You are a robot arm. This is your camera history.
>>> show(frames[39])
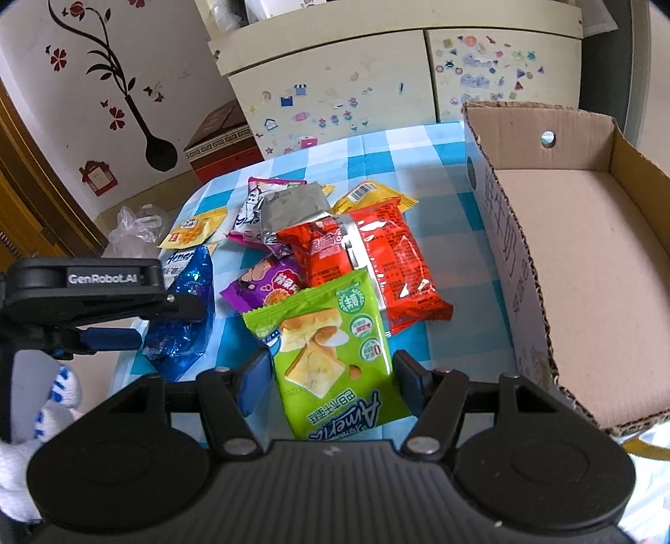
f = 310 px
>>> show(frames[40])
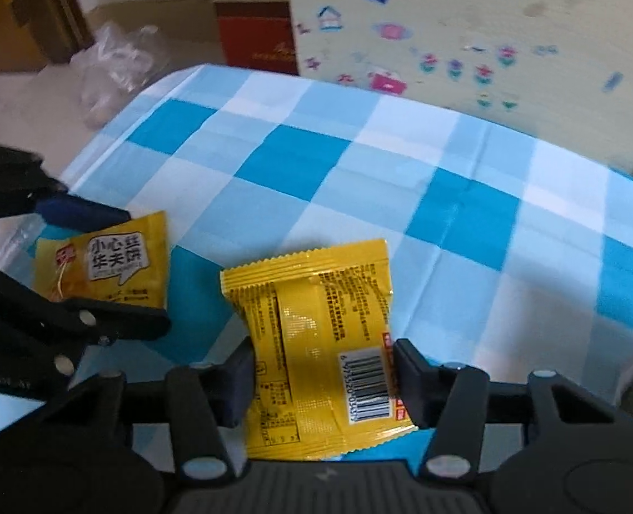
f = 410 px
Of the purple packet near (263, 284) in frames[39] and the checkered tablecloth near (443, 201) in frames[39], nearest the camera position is the purple packet.
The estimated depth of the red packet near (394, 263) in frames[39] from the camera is 0.193 m.
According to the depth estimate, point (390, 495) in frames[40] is 0.051 m from the camera.
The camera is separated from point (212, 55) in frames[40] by 0.852 m.
